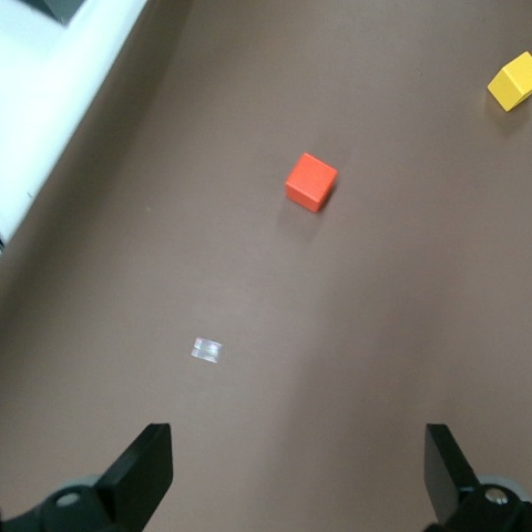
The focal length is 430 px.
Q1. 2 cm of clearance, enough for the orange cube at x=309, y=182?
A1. no

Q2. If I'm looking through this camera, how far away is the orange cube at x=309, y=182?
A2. ~53.3 cm

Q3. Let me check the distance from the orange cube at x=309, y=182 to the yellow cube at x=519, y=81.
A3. ~32.9 cm

